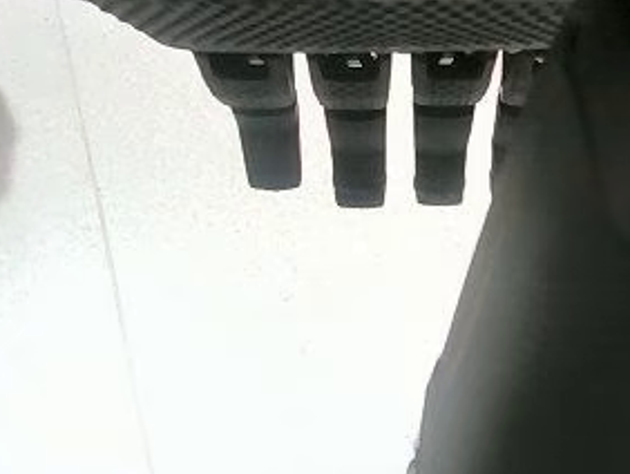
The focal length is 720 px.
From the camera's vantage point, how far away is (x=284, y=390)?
26.40 inches

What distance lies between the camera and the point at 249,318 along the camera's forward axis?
71.1 centimetres

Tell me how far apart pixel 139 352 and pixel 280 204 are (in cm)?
20.6

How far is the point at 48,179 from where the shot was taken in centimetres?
80.4

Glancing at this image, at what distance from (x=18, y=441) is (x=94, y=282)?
0.515 feet

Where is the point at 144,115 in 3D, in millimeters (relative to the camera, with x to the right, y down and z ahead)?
(-191, -139, 860)

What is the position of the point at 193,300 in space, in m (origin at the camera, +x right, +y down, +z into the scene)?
(-0.113, 0.060, 0.722)

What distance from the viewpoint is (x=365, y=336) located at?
0.70 metres

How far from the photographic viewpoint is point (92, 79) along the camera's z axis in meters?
0.89

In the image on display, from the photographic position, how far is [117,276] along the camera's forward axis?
737 millimetres

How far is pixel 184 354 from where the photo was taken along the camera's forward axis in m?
0.69

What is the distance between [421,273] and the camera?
73.8 cm

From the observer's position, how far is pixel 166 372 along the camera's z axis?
0.68 metres

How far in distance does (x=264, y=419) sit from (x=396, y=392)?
119 millimetres

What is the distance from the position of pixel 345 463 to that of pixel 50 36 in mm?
632

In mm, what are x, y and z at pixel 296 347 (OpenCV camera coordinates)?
(-16, 103, 694)
